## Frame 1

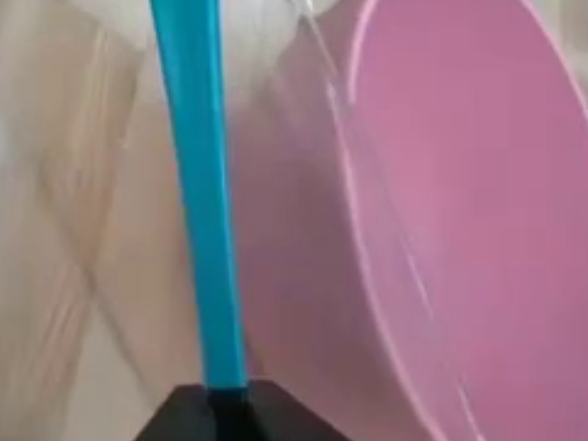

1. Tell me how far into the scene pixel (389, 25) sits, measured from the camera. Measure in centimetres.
Around 24.0cm.
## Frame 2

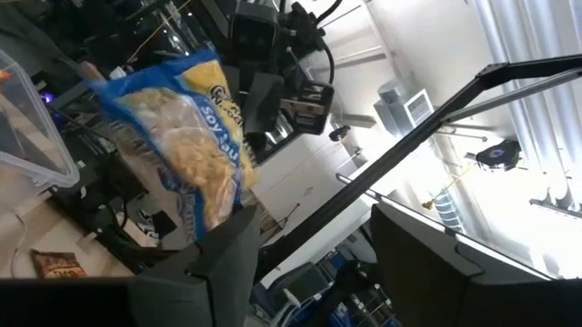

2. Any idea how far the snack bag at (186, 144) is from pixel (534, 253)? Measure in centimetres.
approx 351.6cm
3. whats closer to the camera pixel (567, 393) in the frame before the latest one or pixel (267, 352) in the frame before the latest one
That would be pixel (267, 352) in the frame before the latest one.
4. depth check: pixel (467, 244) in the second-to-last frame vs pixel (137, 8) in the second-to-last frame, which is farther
Pixel (467, 244) in the second-to-last frame is deeper.
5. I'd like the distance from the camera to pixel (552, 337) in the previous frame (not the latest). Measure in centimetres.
Pixel (552, 337) in the previous frame (not the latest) sits about 26.7cm away.
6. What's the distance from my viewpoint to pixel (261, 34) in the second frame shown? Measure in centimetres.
The camera is 29.2cm from pixel (261, 34) in the second frame shown.
